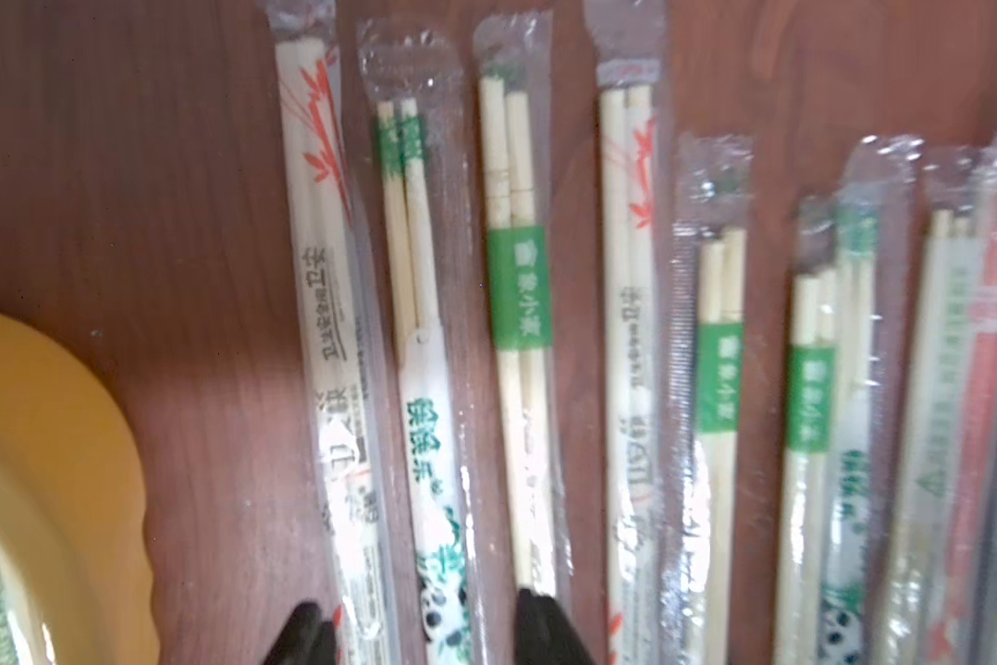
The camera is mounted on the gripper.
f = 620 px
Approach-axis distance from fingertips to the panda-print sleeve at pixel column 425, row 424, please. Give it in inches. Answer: Close to 2.2 inches.
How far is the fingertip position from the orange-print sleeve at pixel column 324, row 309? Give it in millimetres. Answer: About 67 millimetres.
